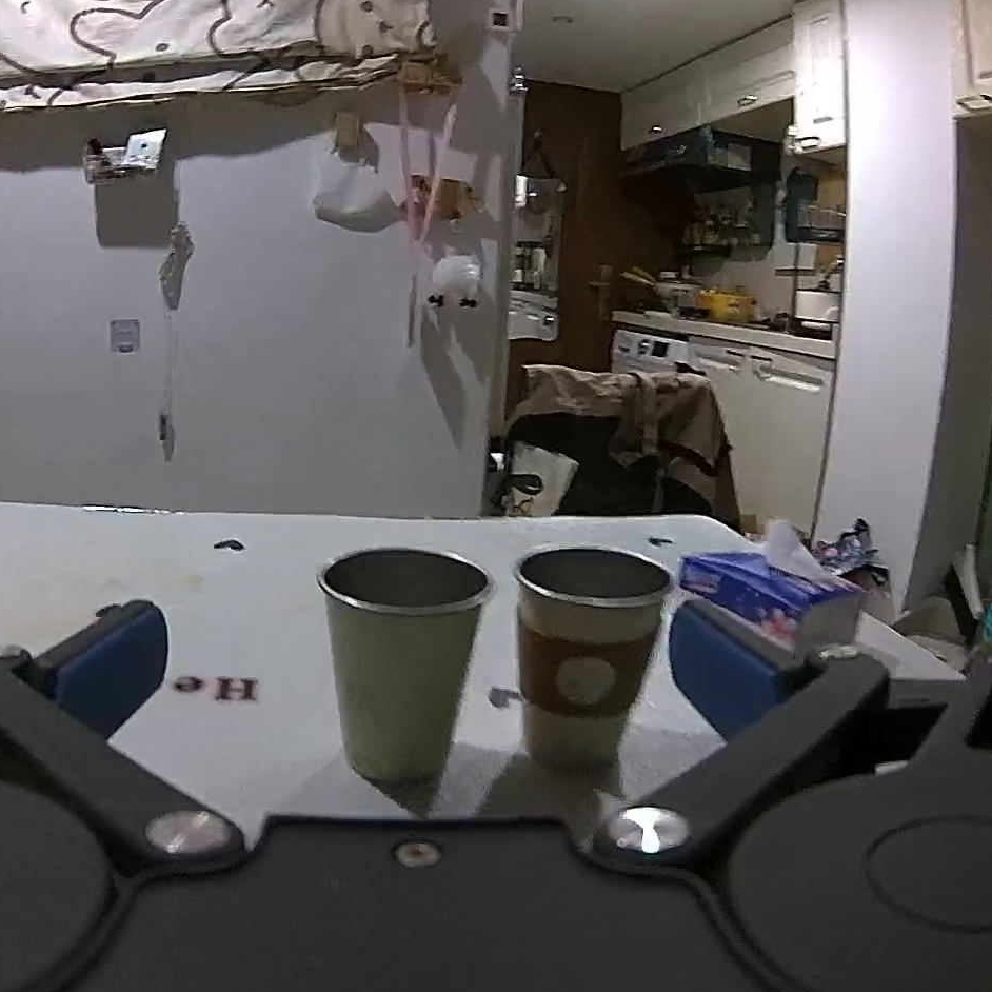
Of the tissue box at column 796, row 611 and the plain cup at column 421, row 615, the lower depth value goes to the plain cup.
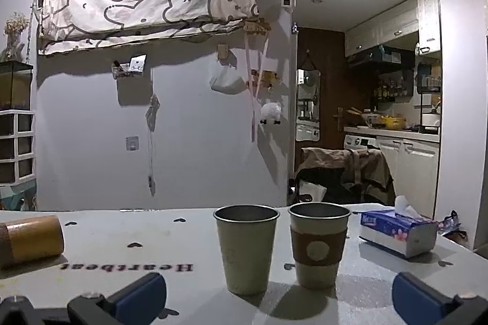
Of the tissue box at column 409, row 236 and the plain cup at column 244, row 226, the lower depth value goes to the plain cup.
